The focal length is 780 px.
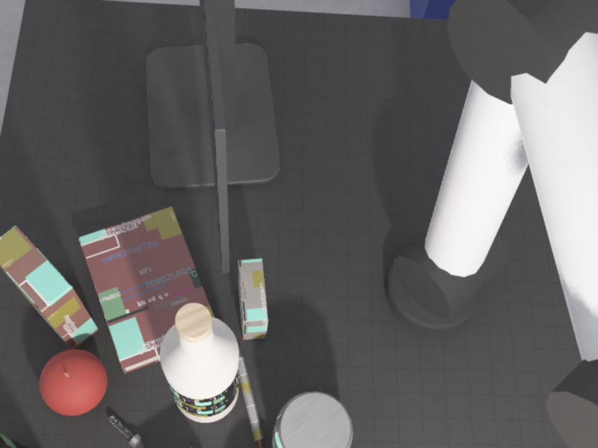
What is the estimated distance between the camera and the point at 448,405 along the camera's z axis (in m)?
0.944

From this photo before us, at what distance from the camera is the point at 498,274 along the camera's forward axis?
1.015m

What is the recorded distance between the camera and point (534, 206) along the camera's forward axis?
105.7 cm

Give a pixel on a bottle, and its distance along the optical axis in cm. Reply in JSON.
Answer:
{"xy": [201, 364], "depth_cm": 71.5}

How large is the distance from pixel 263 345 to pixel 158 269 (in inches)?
6.23

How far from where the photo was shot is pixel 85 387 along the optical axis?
0.860 meters

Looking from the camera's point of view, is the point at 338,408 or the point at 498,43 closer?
the point at 498,43

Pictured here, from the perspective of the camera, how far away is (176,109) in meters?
1.064

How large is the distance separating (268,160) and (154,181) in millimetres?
153

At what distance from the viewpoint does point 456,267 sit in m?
0.835

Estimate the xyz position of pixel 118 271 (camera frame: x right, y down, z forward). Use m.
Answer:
(-0.220, 0.058, 0.953)

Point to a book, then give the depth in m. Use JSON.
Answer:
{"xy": [142, 282], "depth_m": 0.950}

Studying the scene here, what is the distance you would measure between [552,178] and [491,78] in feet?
0.290

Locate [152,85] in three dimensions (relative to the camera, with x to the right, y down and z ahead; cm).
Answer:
(-20.2, -19.0, 107.6)

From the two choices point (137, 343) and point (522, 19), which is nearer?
point (522, 19)

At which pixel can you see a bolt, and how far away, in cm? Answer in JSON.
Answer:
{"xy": [126, 432], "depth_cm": 89.5}

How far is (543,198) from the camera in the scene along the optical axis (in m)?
0.528

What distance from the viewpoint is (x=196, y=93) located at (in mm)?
1076

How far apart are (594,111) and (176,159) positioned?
637 mm

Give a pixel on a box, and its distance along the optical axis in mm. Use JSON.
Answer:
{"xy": [45, 288], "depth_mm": 792}

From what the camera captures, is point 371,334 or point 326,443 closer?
point 326,443
